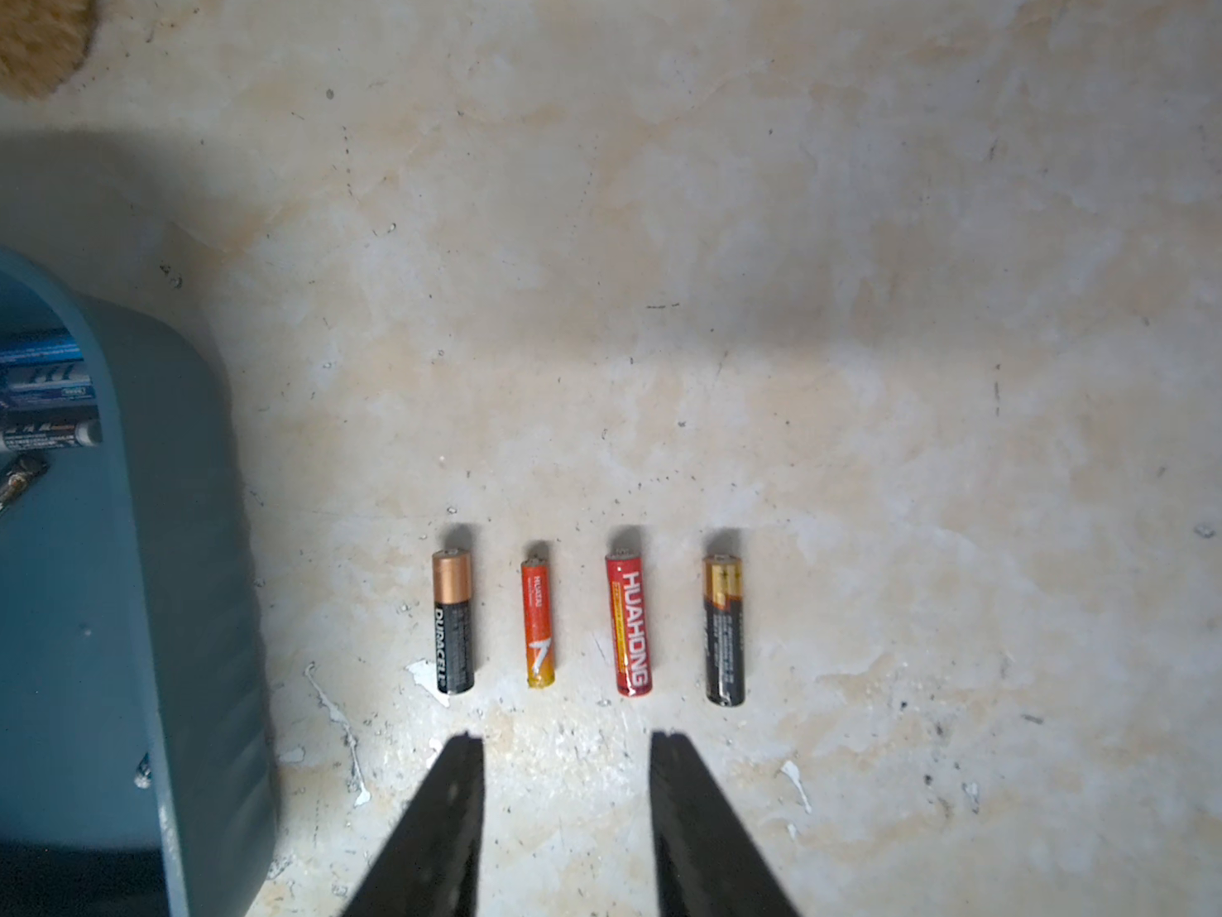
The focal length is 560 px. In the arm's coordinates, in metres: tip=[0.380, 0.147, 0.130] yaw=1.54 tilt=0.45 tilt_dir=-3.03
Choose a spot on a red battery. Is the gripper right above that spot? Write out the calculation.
Red battery: at (633, 669)
Where the gripper would land: (573, 590)
Error right in the image ≈ 0.022 m
Error up in the image ≈ -0.023 m
Image right, in the arm's axes = (cos(yaw), sin(yaw)) = (cos(1.54), sin(1.54)) = (0.031, 1.000)
Image up, in the arm's axes = (-sin(yaw), cos(yaw)) = (-1.000, 0.031)
Move = error right × image right + error up × image up = 0.022 × (0.031, 1.000) + (-0.023) × (-1.000, 0.031) = (0.024, 0.021) m
Target = tip + move = (0.380, 0.147) + (0.024, 0.021) = (0.404, 0.168) m
Distance to move = √(0.024² + 0.021²) = 0.032 m
Lined up (within 0.02 m)? 0.032 ≥ 0.02, so no
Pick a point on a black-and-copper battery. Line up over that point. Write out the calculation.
Black-and-copper battery: at (721, 569)
Where the gripper would land: (573, 590)
Error right in the image ≈ 0.053 m
Error up in the image ≈ 0.011 m
Image right, in the arm's axes = (cos(yaw), sin(yaw)) = (cos(1.54), sin(1.54)) = (0.031, 1.000)
Image up, in the arm's axes = (-sin(yaw), cos(yaw)) = (-1.000, 0.031)
Move = error right × image right + error up × image up = 0.053 × (0.031, 1.000) + 0.011 × (-1.000, 0.031) = (-0.009, 0.053) m
Target = tip + move = (0.380, 0.147) + (-0.009, 0.053) = (0.371, 0.200) m
Distance to move = √((-0.009)² + 0.053²) = 0.054 m
Lined up before moving (within 0.02 m)? 0.054 ≥ 0.02, so no
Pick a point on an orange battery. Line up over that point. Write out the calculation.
Orange battery: at (534, 573)
Where the gripper would land: (573, 590)
Error right in the image ≈ -0.014 m
Error up in the image ≈ 0.008 m
Image right, in the arm's axes = (cos(yaw), sin(yaw)) = (cos(1.54), sin(1.54)) = (0.031, 1.000)
Image up, in the arm's axes = (-sin(yaw), cos(yaw)) = (-1.000, 0.031)
Move = error right × image right + error up × image up = -0.014 × (0.031, 1.000) + 0.008 × (-1.000, 0.031) = (-0.008, -0.014) m
Target = tip + move = (0.380, 0.147) + (-0.008, -0.014) = (0.372, 0.133) m
Distance to move = √((-0.008)² + (-0.014)²) = 0.016 m
Lined up before moving (within 0.02 m)? 0.016 < 0.02, so yes
